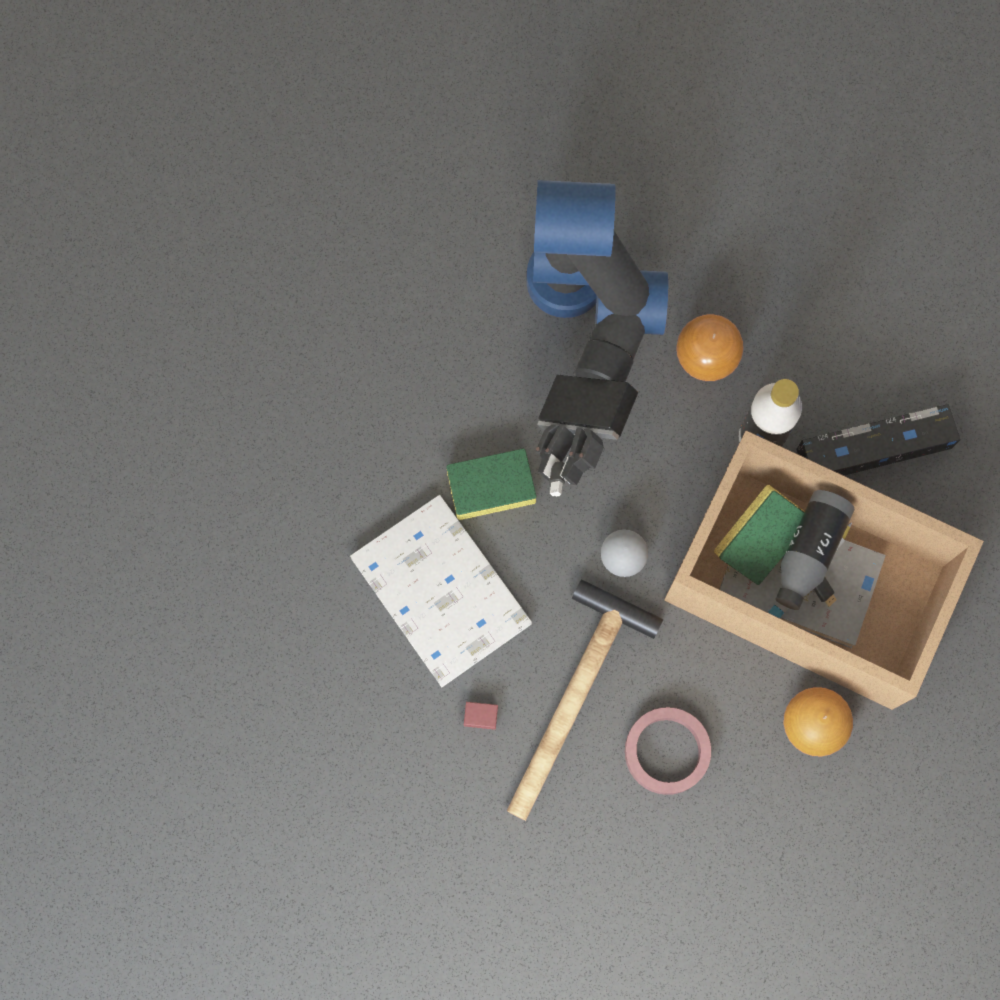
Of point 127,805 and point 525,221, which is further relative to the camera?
point 525,221

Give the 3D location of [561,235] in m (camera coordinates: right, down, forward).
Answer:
(0.065, -0.277, 1.743)

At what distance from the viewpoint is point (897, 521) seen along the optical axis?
194.9cm

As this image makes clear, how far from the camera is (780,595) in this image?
75.03 inches

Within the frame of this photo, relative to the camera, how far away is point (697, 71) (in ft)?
7.194

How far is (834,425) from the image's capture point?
2074 mm

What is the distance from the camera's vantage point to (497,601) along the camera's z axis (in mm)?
2002

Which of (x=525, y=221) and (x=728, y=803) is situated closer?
(x=728, y=803)

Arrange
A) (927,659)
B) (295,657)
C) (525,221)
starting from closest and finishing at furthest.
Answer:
(927,659)
(295,657)
(525,221)

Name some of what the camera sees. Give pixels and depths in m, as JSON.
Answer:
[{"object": "bottle", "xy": [813, 546], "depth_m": 1.905}, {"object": "sponge", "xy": [761, 535], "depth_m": 1.955}]

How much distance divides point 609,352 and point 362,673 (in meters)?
0.485

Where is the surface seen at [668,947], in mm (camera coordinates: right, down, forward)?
(195, 517, 1921)

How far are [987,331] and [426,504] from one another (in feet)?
2.439

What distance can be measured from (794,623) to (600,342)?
0.410 meters

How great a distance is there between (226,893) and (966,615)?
943 millimetres

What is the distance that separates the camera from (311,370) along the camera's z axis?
2093 mm

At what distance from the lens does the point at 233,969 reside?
191.6 cm

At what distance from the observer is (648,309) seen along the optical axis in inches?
78.01
